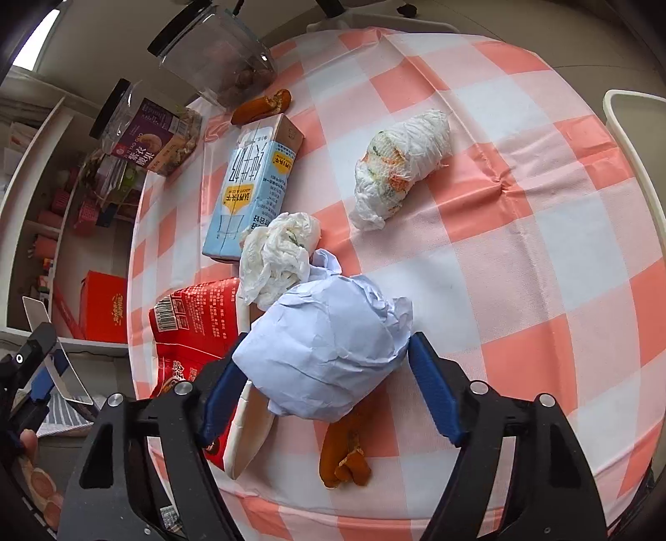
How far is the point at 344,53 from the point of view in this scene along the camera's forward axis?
198 mm

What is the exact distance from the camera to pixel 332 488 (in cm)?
13.2

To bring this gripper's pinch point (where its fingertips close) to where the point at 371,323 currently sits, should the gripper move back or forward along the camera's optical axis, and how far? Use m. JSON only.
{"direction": "back", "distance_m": 0.035}

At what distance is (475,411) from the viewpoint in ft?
0.211

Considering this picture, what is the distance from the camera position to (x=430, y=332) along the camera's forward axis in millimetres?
129

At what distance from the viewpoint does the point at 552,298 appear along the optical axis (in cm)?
9.8

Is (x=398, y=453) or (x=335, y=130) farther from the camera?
(x=335, y=130)

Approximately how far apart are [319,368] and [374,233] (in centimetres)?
9.1

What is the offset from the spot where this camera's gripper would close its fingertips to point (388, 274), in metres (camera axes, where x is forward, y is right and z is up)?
(0.016, 0.031, 0.036)

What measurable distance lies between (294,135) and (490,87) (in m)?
0.161

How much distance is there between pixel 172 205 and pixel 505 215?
0.373m

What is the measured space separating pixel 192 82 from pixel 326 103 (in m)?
0.186

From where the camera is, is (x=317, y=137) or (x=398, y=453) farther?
(x=317, y=137)

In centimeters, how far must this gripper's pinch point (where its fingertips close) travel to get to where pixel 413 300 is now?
4.8

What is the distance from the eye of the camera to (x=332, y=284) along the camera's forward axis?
0.095 metres

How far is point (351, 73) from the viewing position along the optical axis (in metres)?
0.188

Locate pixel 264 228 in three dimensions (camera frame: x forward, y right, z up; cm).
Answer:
(13.5, -3.7, 2.4)

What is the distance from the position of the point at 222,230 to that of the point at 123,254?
4.698 feet

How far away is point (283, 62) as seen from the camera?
25.0 centimetres

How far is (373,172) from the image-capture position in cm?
13.1

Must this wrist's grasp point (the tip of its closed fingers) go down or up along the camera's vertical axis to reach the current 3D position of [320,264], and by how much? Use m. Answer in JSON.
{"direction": "up", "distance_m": 0.041}

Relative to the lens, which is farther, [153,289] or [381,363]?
[153,289]

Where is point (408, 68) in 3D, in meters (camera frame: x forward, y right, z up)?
(0.159, 0.064, 0.173)

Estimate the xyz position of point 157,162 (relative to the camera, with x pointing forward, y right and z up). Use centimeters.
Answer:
(29.6, -26.6, 16.6)

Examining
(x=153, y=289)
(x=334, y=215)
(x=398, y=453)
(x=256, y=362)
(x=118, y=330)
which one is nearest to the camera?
(x=256, y=362)

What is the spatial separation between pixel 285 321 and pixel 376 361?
3.8 centimetres

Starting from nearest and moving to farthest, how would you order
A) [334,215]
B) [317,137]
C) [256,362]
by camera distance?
1. [256,362]
2. [334,215]
3. [317,137]
